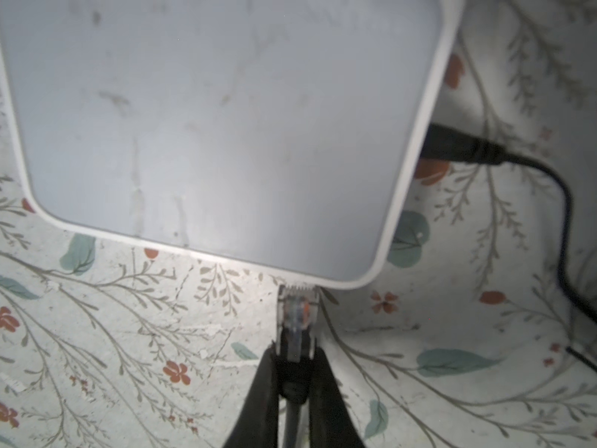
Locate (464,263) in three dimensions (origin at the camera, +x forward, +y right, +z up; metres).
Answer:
(0.089, 0.058, -0.013)

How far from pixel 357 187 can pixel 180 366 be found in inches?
4.58

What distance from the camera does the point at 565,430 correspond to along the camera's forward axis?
0.362 feet

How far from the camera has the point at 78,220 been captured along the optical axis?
73 mm

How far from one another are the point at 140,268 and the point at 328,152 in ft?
0.297

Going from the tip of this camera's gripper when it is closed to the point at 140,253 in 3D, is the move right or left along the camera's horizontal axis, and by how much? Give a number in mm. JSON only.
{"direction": "left", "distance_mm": 61}

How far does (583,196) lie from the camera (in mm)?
78

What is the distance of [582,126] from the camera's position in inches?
2.82

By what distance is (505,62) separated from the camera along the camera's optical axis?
0.068 meters

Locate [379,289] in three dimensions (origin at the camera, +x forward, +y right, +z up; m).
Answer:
(0.096, 0.030, -0.023)

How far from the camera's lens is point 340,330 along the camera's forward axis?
4.10 inches

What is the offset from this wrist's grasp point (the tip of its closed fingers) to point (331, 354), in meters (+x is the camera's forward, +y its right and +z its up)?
(0.013, 0.016, -0.004)

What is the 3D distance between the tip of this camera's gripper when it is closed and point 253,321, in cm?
2.2

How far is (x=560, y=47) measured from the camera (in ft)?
0.216

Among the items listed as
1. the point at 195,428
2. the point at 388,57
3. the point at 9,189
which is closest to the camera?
the point at 388,57

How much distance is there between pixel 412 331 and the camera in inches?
3.97

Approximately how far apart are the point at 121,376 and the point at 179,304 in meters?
0.058

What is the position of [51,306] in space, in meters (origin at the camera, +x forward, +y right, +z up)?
(0.115, -0.114, -0.036)

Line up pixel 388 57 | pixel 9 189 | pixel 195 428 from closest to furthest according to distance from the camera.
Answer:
pixel 388 57 → pixel 9 189 → pixel 195 428

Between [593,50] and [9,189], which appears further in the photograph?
[9,189]

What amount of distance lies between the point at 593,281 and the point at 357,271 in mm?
85

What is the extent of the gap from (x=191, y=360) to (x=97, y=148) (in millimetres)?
95

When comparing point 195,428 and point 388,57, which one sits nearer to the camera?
point 388,57

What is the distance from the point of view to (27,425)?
15.0cm

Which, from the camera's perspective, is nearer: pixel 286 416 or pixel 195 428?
pixel 286 416

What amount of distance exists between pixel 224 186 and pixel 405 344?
91 mm

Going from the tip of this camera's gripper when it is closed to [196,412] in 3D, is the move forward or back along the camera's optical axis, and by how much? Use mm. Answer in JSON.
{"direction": "forward", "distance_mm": 35}
